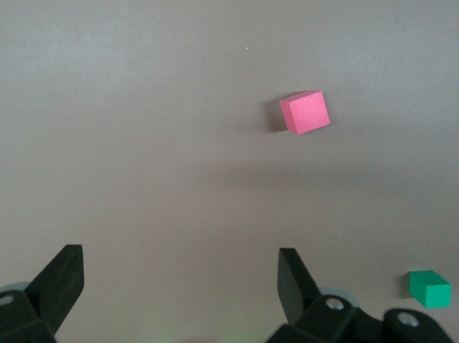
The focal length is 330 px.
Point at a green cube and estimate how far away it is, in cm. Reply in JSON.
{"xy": [427, 287], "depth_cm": 64.3}
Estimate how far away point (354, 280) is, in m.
0.69
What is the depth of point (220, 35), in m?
0.60
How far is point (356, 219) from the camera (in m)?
0.67
